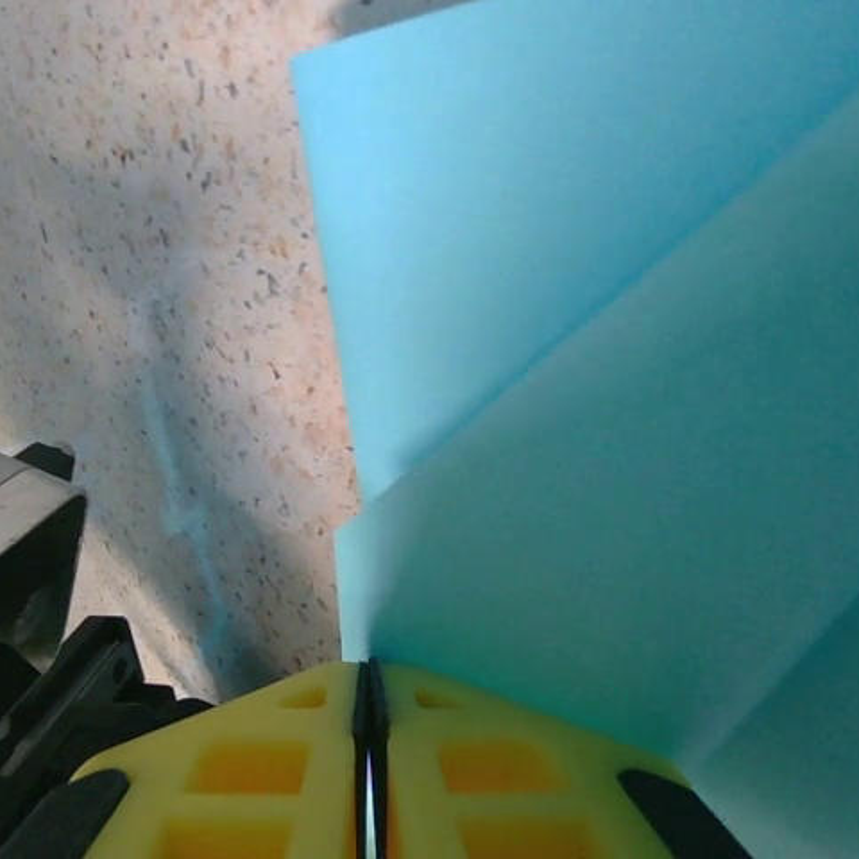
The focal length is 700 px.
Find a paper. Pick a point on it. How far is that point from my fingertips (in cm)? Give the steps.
Where the fingertips would meet: at (369, 697), depth ~ 9.3 cm
Paper: at (625, 553), depth ~ 7.3 cm
Forward = object depth - fingertip depth = 7.3 - 9.3 = -2.0 cm
Right of the fingertips ~ 2.6 cm
Down from the fingertips ~ -2.2 cm
Distance = sqrt(forward**2 + right**2 + down**2) = sqrt((-2.0)**2 + 2.6**2 + (-2.2)**2) = 3.9 cm
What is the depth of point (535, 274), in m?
0.072
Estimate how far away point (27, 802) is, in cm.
12.5
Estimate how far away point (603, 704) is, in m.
0.078
